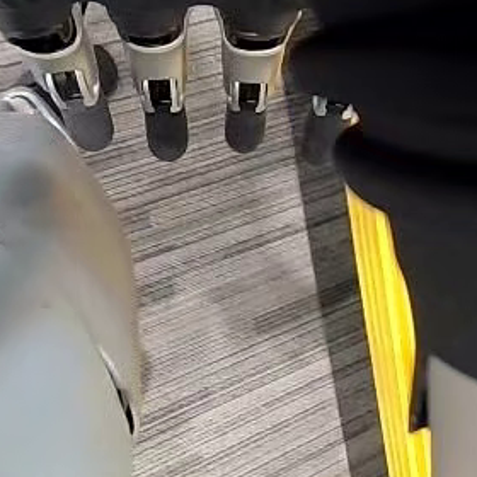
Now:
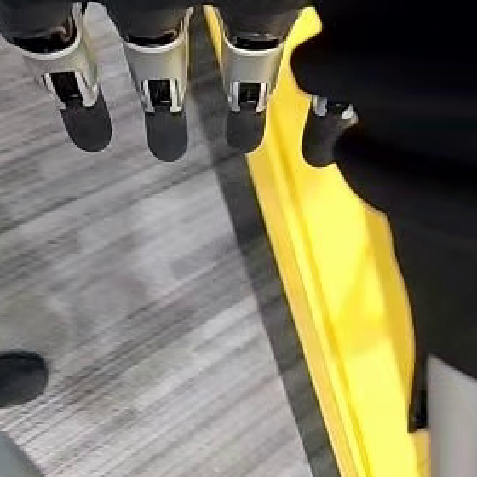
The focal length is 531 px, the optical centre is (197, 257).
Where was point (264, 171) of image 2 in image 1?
[371, 252]
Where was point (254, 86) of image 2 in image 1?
on the gripper
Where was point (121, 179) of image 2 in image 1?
[221, 234]
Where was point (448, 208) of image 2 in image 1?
on the gripper
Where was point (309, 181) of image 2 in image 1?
hidden
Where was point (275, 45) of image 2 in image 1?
on the gripper
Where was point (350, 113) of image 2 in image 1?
on the gripper
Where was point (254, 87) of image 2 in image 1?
on the gripper
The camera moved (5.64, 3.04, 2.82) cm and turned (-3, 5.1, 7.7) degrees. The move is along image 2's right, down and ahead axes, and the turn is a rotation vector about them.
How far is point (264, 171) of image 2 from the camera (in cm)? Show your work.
Match in image 1: (371, 252)
Lens distortion: small
With the camera's turn undone = (371, 252) rotated by (3, -5.1, -7.7) degrees = (317, 205)
Disparity in x = 317 - 264 = 53 px
Pixels from centre = 317 - 197 = 120 px
Depth = (focal length * move right - pixels from centre * move ahead) / disparity = (531 * 5.64 - 120 * 2.82) / 53 = (2994.84 - 338.4) / 53 = 2656.44 / 53 = 50.1 cm
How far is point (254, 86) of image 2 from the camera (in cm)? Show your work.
Match in image 1: it moves with the camera, so can't triangulate
Depth ≈ 16.0 cm
